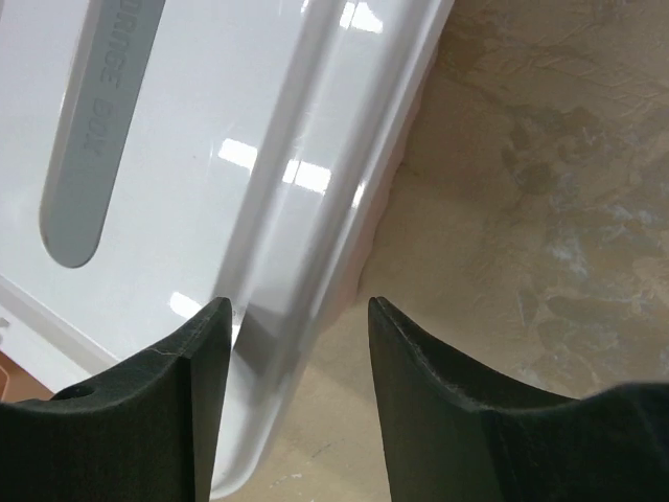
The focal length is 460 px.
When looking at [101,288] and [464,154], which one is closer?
[101,288]

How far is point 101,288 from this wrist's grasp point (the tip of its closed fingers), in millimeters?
82

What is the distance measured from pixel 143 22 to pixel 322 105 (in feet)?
0.27

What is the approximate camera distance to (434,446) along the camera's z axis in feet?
0.24

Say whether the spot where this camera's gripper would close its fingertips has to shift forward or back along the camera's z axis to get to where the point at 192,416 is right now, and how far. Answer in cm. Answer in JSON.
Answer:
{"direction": "back", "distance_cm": 5.7}

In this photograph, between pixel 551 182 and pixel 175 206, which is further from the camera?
pixel 551 182

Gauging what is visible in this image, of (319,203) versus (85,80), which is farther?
(85,80)

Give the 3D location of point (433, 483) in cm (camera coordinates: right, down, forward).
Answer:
(1.7, 3.9, 7.7)

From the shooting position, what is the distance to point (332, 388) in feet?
1.01

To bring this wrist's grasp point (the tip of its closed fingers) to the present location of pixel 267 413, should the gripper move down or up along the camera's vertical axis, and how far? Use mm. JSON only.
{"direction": "down", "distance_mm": 35}

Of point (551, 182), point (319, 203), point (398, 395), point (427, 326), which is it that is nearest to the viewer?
point (398, 395)

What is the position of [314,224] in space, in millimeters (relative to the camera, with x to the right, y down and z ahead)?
(-6, -8, 134)

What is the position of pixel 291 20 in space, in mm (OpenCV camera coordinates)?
(-13, -68, 135)

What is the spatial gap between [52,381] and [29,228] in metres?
0.07

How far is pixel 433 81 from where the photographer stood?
10.92 inches

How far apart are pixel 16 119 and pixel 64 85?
3.3cm

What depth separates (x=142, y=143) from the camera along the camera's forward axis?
0.524ft

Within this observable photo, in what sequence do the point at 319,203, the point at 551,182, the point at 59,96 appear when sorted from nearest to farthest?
the point at 319,203, the point at 59,96, the point at 551,182

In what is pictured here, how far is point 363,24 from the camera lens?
0.13 m

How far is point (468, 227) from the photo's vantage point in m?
0.27

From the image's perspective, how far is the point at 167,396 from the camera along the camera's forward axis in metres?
0.08

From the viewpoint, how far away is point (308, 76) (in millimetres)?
133

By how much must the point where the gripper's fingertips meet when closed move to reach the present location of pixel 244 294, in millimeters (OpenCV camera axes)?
(-17, -4, -5)

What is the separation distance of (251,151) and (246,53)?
1.19 inches

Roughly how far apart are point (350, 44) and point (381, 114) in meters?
0.02

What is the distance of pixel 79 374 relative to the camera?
0.17 metres
